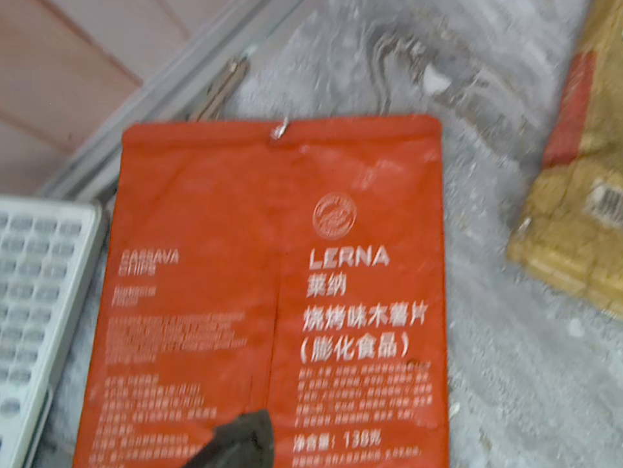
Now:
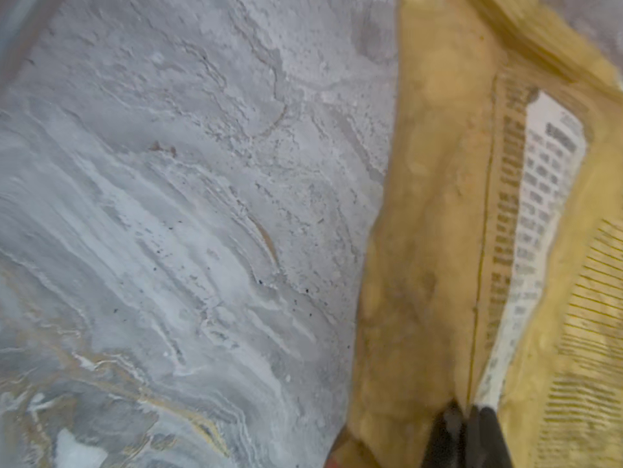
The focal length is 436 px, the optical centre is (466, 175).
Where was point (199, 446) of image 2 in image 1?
[502, 90]
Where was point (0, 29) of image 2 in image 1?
out of view
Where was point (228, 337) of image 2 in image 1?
[522, 36]
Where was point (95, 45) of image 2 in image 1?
out of view
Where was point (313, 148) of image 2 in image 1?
out of view
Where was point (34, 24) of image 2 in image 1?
out of view
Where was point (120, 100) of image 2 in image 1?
out of view
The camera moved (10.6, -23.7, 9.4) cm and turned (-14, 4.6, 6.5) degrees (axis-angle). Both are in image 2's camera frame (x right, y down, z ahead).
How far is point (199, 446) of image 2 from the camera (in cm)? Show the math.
Same point in image 1: (502, 90)
Lens distortion: small, but non-square pixels can throw off triangulation
Depth ~ 18.8 cm
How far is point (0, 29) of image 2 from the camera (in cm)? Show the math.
Same point in image 1: out of view, so can't triangulate
Depth ~ 18.6 cm
